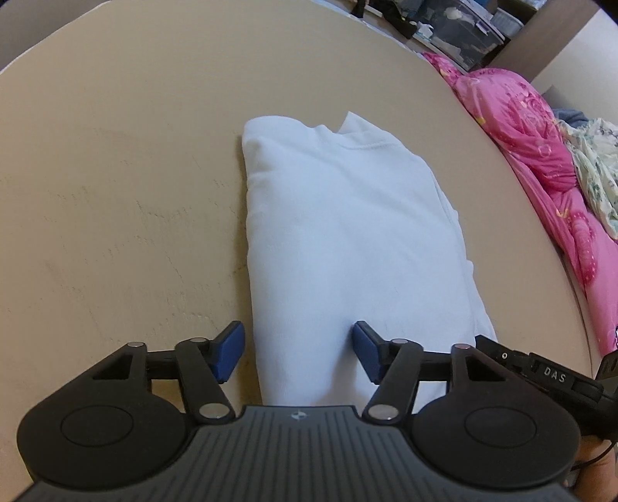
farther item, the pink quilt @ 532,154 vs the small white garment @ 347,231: the pink quilt
